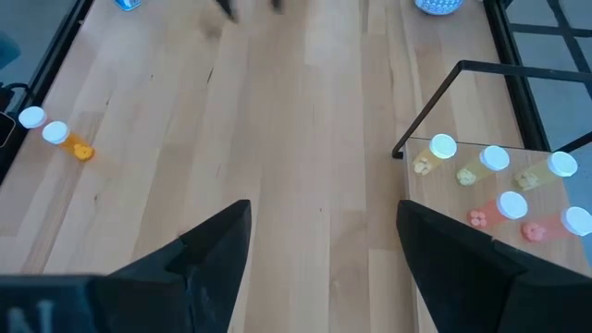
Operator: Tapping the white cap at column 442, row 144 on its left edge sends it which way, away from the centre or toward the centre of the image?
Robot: away from the centre
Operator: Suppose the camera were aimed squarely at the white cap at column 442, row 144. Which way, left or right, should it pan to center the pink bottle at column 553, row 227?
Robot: right
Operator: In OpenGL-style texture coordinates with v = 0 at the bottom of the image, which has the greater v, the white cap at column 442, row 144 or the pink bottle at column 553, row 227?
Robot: the white cap
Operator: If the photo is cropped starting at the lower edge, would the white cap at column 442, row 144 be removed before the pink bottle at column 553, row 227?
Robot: no
